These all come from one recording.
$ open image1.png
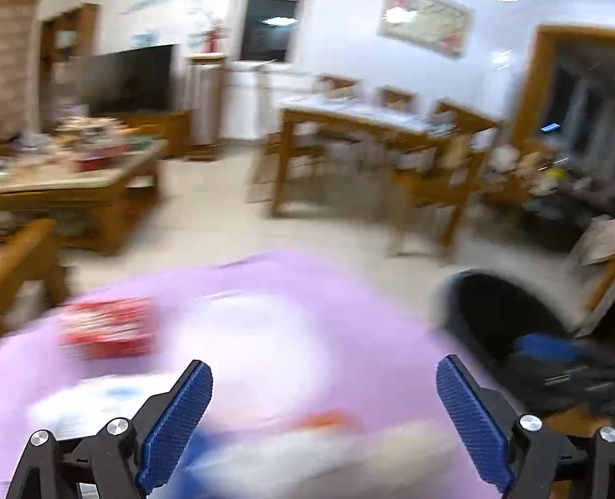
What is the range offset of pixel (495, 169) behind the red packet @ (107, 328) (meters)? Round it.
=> 2.5 meters
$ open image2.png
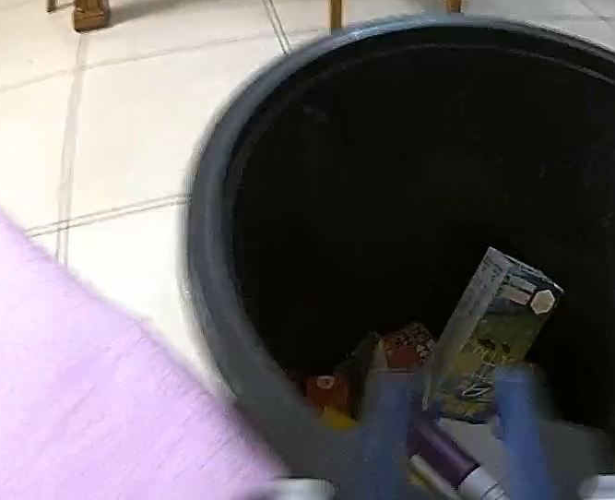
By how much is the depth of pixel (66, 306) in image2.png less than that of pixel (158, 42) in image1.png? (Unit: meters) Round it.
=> 2.4 meters
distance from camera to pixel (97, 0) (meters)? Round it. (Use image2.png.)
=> 1.6 meters
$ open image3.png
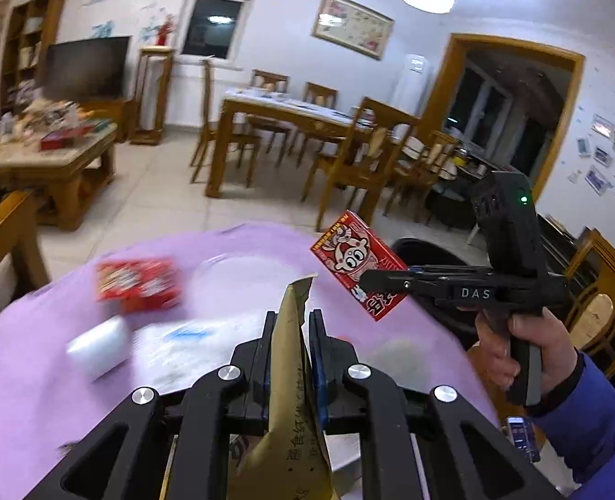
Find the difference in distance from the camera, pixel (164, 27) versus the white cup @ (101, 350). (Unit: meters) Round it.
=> 1.7 meters
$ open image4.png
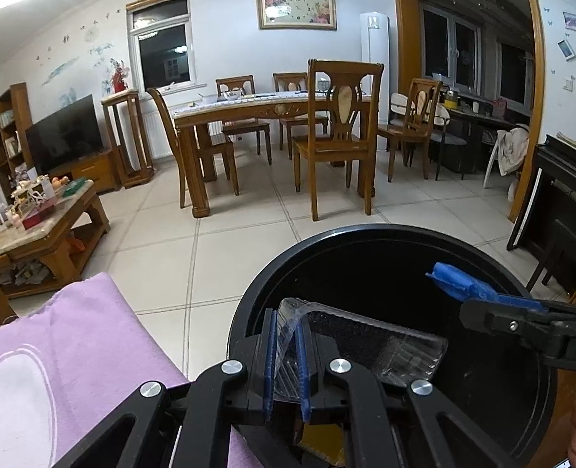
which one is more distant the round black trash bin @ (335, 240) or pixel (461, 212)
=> pixel (461, 212)
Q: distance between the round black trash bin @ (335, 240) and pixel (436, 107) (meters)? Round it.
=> 2.4 meters
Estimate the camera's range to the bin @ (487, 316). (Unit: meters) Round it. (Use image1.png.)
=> 0.4 meters
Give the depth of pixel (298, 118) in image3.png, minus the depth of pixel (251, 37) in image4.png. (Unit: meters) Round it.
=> -0.8 meters
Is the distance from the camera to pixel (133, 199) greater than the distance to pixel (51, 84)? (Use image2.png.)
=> nope
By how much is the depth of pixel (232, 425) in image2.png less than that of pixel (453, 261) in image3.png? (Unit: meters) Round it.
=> 0.4 meters
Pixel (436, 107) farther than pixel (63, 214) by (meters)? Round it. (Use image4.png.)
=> 0.8 meters
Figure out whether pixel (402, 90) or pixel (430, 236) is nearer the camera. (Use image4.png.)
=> pixel (430, 236)
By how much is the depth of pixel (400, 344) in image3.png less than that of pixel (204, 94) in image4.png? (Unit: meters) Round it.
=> 2.4 meters
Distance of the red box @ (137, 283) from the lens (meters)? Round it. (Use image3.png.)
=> 0.2 meters
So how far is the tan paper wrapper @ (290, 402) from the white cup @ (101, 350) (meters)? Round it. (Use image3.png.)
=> 0.2 meters
